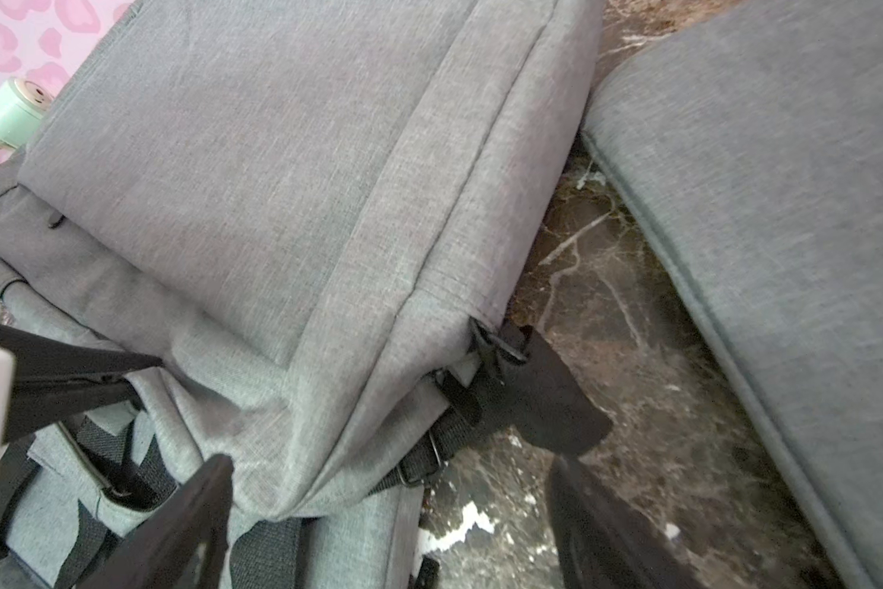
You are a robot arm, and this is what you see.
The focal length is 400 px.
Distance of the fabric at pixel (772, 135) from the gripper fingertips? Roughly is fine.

about 19 centimetres

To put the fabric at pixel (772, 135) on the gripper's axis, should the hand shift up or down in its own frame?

up

